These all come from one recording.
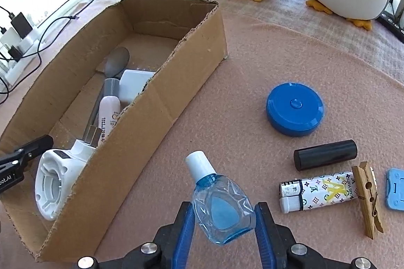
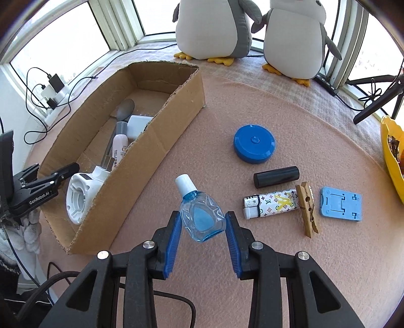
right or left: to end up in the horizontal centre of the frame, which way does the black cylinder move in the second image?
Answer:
Left.
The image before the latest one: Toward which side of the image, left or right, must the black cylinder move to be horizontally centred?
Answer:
Left.
